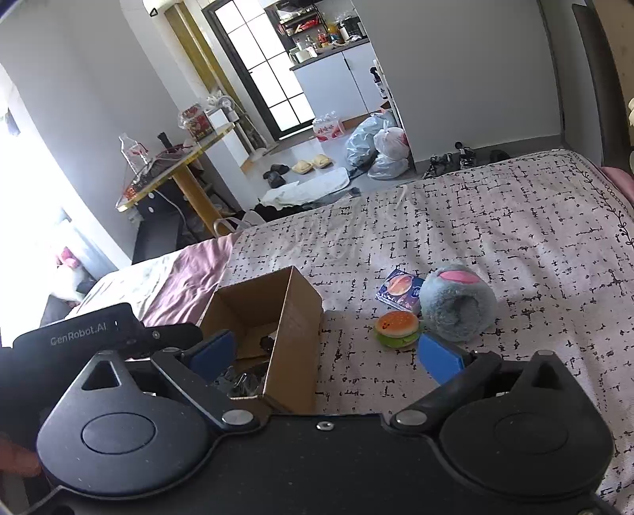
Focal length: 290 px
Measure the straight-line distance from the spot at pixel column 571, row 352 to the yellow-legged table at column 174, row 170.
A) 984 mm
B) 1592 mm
A)
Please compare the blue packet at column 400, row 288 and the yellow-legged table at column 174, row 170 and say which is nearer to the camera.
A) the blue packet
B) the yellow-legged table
A)
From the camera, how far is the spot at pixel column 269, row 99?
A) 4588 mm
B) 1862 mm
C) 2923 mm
C)
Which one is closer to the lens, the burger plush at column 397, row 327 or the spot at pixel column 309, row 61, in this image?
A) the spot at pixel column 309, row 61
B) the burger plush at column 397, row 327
B)
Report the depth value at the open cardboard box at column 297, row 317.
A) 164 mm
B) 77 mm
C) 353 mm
C)
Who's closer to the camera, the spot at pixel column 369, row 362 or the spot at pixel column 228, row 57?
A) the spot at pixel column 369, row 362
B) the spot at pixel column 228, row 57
A)
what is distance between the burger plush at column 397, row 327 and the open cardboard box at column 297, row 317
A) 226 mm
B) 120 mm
B)
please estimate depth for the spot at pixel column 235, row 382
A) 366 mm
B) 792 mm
A)
